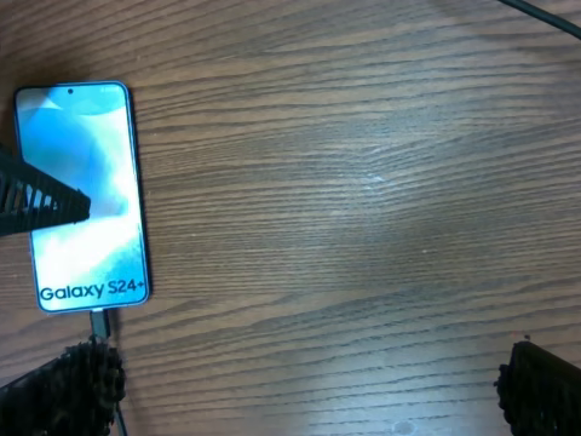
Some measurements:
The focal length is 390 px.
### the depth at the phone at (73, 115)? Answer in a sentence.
It's roughly 276 millimetres from the lens.

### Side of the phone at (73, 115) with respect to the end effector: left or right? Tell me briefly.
Should be left.

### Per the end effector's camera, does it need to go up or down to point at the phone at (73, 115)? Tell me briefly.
Looks like up.

